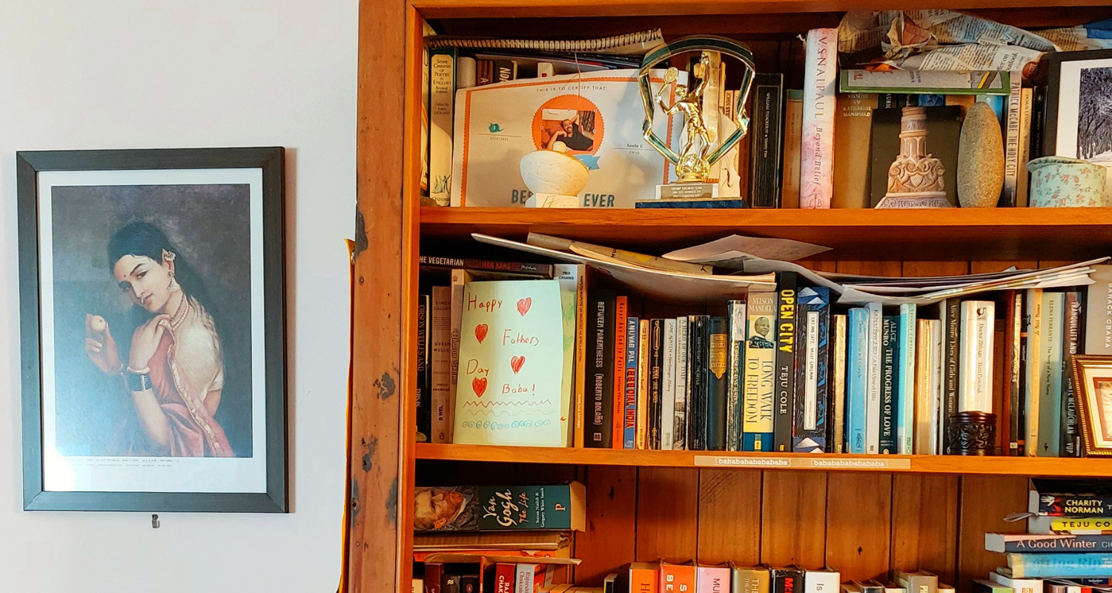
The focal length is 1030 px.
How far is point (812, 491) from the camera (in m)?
1.356
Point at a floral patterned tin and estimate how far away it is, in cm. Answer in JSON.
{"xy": [1065, 182], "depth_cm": 115.2}
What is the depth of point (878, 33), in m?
1.221
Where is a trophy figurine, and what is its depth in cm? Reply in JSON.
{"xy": [693, 113], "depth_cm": 122.1}
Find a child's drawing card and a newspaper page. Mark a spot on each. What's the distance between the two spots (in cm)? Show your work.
Child's drawing card: at (511, 365), depth ~ 121.6 cm
Newspaper page: at (938, 40), depth ~ 122.0 cm
Offset in the image plane ~ 63.7 cm
Depth offset = 122.0 - 121.6 = 0.4 cm
Straight-line distance = sqrt(offset in the image plane**2 + depth offset**2) = sqrt(63.7**2 + 0.4**2) = 63.7 cm
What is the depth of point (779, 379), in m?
1.202
